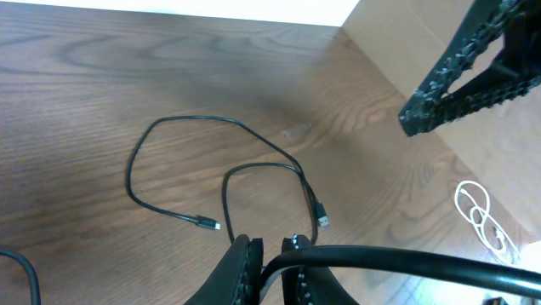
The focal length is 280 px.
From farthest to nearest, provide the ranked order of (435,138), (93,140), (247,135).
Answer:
(435,138)
(247,135)
(93,140)

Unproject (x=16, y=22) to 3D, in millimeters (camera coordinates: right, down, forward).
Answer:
(-323, -165, 352)

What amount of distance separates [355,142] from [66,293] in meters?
0.497

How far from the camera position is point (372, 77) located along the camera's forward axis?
79.9 cm

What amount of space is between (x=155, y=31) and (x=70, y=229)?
350 millimetres

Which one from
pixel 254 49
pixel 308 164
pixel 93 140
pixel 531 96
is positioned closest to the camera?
pixel 93 140

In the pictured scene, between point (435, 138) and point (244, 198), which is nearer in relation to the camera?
point (244, 198)

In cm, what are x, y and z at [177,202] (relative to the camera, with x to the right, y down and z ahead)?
(-10.7, 5.7, 31.8)

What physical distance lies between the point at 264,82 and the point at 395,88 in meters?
0.504

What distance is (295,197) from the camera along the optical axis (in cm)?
40.7

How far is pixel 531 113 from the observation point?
0.642 m

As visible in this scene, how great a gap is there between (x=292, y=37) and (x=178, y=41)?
0.324m

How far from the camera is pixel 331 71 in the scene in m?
0.695

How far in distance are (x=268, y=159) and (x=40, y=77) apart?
30.2 centimetres

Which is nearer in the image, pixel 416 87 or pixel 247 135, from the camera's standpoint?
pixel 247 135

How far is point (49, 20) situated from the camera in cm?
37.8

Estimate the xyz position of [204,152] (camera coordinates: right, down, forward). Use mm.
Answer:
(-89, 1, 375)

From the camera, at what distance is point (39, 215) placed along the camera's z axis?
251mm

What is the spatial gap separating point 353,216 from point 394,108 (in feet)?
1.416

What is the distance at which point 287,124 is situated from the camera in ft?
1.617

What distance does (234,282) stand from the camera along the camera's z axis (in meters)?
0.065

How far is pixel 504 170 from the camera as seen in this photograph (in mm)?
704

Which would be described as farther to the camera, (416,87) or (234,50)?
(416,87)
